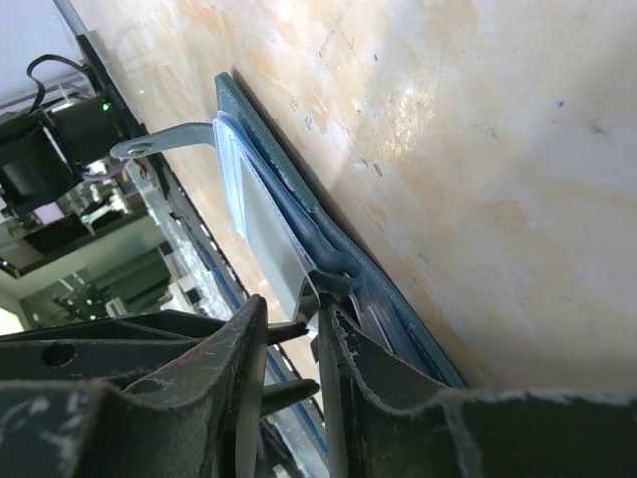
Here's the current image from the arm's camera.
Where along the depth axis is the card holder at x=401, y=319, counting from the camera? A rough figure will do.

approximately 5 inches

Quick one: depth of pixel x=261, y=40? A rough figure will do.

approximately 4 inches

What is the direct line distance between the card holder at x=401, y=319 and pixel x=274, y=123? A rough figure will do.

approximately 3 inches

